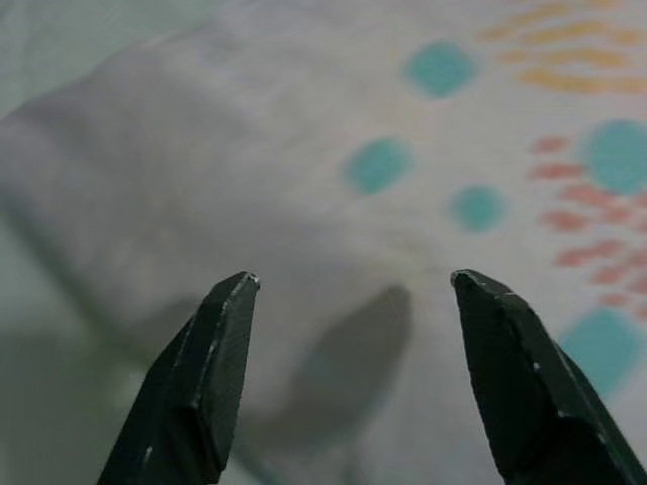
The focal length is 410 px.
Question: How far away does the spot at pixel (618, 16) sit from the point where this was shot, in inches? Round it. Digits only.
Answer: 7

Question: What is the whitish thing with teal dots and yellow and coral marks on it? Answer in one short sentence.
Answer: It is a piece of patterned fabric.

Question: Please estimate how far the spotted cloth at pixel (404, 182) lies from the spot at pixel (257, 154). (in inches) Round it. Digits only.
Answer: 2

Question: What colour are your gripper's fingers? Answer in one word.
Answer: Black

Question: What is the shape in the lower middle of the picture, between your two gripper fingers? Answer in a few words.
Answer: A dark shadow

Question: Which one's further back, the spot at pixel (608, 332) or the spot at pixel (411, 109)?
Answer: spot at pixel (411, 109)

